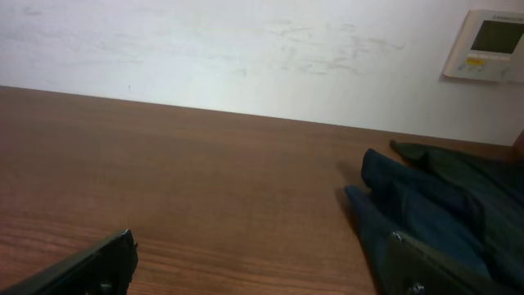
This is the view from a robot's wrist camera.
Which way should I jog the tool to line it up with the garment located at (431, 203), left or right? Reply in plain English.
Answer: Aligning the TCP with the garment located at (431, 203) requires a shift to the right.
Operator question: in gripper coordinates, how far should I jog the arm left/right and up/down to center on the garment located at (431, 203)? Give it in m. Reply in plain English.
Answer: The in-plane displacement from the gripper axis to the garment located at (431, 203) amounts to 0.217 meters right and 0.133 meters down.
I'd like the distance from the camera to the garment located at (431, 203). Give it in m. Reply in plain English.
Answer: The distance between the lens and the garment located at (431, 203) is 0.333 meters.
